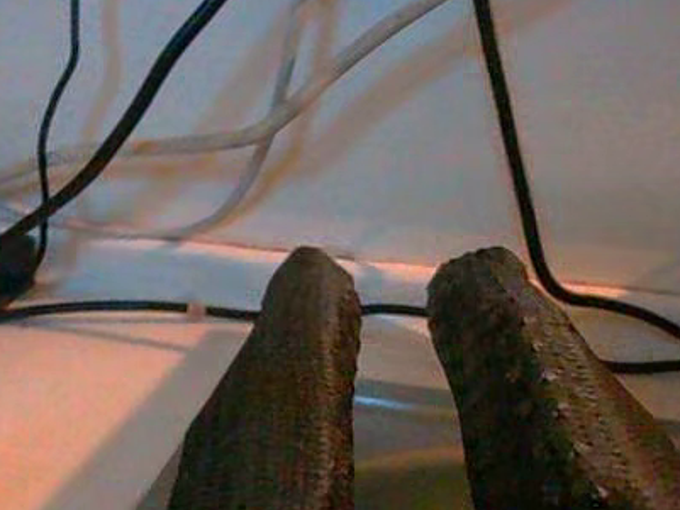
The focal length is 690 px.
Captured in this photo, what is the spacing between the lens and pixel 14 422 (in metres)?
0.298

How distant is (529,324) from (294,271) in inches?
1.35

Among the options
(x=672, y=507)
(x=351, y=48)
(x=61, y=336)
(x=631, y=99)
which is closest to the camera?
(x=672, y=507)

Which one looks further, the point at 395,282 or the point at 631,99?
the point at 395,282

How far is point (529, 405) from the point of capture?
7.0 cm

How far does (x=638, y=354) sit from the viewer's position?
357mm

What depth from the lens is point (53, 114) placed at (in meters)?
0.349

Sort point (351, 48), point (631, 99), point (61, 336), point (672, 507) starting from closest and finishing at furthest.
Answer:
point (672, 507) → point (351, 48) → point (631, 99) → point (61, 336)

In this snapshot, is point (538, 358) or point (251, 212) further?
point (251, 212)

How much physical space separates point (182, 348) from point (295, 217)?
0.305ft

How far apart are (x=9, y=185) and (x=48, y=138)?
3.9 cm

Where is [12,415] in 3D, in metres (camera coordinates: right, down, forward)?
(-0.142, 0.069, 0.301)

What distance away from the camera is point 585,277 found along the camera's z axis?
363 millimetres

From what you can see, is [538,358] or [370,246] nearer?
[538,358]

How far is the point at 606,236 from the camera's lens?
353 millimetres

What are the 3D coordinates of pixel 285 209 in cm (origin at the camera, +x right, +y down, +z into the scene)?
(-3.1, -2.6, 38.4)

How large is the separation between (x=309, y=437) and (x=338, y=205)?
31.5 centimetres

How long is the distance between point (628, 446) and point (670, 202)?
31.5cm

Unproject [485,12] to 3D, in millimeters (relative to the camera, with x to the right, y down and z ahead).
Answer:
(55, -92, 253)

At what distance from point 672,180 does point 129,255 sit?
0.978 ft

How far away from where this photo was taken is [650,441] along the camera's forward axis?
64 millimetres

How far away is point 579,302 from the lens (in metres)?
0.305

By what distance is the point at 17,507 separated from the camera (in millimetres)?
250
